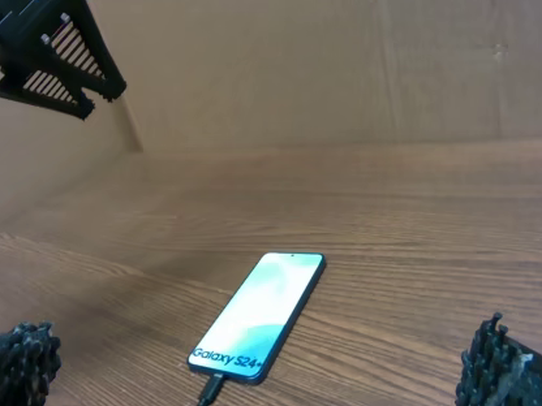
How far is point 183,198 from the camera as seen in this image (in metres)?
0.717

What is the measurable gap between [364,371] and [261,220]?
285 mm

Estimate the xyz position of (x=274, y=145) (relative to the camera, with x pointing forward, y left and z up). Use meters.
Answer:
(0.815, -0.006, 0.112)

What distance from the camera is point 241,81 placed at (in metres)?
0.787

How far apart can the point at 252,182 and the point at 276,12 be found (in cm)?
28.0

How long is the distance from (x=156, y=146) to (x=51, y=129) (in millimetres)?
245

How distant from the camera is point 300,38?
0.675 meters

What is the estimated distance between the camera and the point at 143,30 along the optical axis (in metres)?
0.876

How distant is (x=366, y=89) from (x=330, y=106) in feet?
0.240

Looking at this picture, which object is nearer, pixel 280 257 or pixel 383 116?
pixel 280 257

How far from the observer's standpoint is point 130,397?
352 millimetres

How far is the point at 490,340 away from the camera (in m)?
0.088

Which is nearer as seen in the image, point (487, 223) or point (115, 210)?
point (487, 223)

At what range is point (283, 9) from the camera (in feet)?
2.192

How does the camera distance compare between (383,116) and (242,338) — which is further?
(383,116)

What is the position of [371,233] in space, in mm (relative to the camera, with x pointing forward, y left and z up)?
(462, -110, -33)

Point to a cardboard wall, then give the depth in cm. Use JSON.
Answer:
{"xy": [374, 51], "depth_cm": 61.6}

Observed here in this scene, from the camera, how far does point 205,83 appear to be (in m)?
0.845
